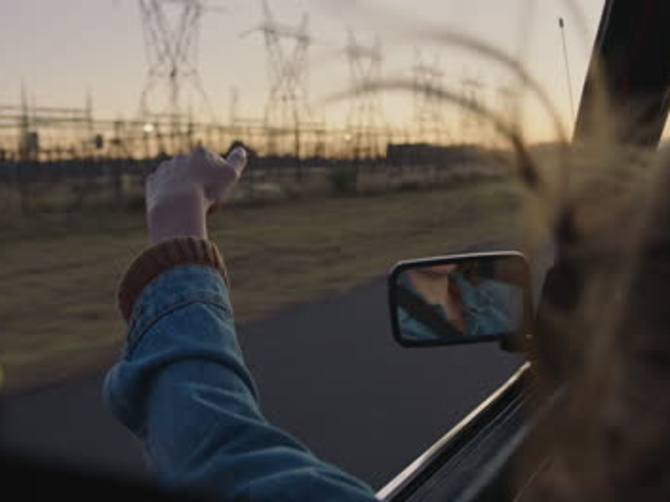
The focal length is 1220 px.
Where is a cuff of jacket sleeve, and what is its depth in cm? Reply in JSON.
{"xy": [162, 265], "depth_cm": 107.8}
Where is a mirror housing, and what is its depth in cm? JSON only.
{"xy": [461, 299], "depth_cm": 142.4}
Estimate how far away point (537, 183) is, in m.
0.979
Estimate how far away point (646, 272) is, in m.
0.760
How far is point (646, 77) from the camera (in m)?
1.365
